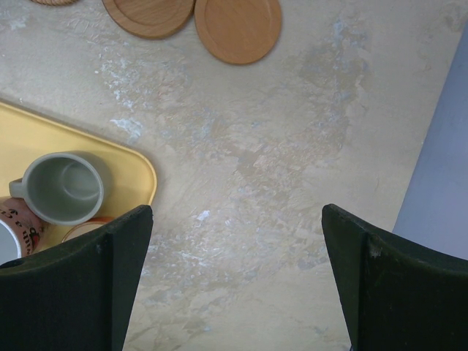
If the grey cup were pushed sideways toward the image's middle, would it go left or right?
right
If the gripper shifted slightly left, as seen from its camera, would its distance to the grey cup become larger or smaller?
smaller
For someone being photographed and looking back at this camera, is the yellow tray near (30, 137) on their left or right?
right
